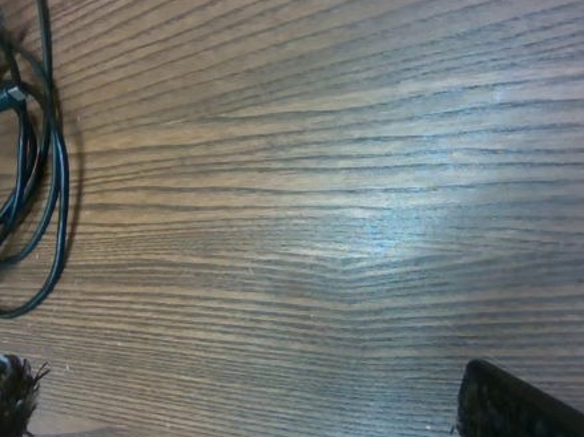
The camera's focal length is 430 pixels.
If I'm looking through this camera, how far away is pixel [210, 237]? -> 21cm.
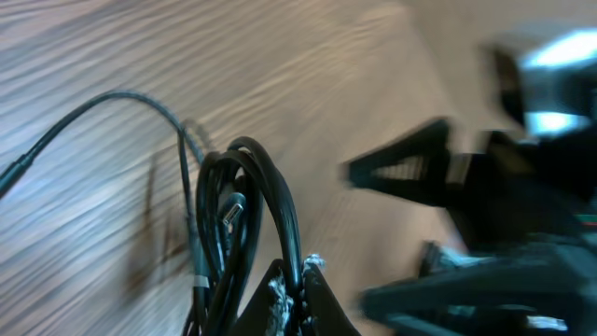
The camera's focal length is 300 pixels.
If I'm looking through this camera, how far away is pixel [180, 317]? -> 23cm.
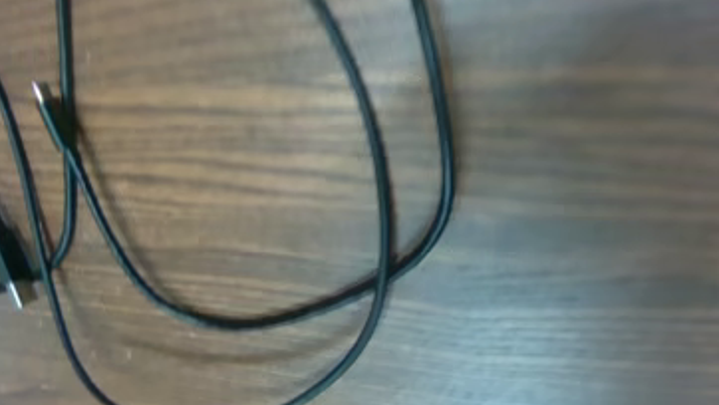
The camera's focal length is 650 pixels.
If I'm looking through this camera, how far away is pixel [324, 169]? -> 25cm.
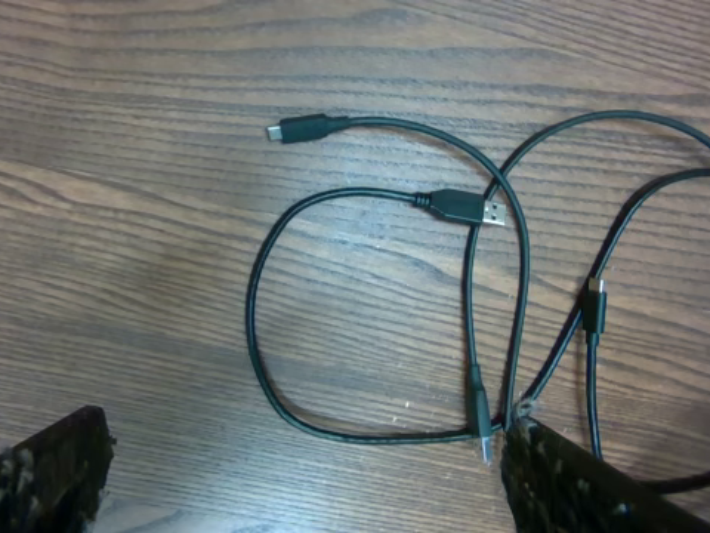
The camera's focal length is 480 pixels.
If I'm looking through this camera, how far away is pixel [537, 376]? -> 28cm.
